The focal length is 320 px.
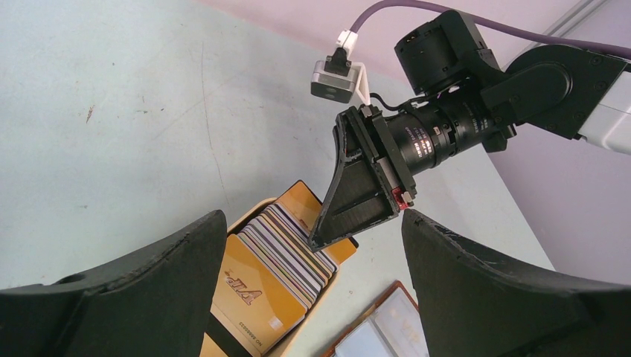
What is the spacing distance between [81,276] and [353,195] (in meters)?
0.214

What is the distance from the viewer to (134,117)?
0.328m

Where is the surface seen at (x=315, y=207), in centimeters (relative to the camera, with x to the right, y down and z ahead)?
(-0.2, 2.7, 31.3)

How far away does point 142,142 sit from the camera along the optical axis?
317mm

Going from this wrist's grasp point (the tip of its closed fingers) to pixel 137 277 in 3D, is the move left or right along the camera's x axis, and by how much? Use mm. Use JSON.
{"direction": "left", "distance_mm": 42}

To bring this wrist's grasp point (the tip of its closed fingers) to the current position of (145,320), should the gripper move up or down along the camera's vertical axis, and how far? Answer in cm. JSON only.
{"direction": "down", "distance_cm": 1.7}

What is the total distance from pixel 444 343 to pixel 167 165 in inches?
11.68

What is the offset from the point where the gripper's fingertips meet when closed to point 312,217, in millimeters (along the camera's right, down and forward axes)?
(-3, 19, 161)

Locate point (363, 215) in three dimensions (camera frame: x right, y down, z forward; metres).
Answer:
(0.040, 0.031, 0.275)

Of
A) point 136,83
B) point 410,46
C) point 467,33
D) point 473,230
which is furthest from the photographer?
point 473,230

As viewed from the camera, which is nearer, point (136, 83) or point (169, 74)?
point (136, 83)

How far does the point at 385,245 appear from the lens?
41.6 cm

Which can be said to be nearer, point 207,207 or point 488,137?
point 488,137

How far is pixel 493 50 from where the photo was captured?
0.714 m

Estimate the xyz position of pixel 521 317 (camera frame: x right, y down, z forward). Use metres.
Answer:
(0.041, 0.027, 0.063)

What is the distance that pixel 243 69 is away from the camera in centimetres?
46.3

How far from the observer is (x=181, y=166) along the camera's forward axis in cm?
32.6

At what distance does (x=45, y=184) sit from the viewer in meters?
0.254

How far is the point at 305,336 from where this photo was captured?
0.973ft

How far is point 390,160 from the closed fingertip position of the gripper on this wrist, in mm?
131

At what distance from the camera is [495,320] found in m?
0.072

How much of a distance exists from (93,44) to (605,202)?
0.881 m

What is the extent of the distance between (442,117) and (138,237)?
27.9 centimetres

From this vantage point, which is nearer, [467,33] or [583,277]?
[467,33]

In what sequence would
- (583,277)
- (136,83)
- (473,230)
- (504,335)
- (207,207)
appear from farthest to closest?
1. (583,277)
2. (473,230)
3. (136,83)
4. (207,207)
5. (504,335)

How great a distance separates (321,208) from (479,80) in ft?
0.564

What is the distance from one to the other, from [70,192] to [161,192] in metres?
0.069
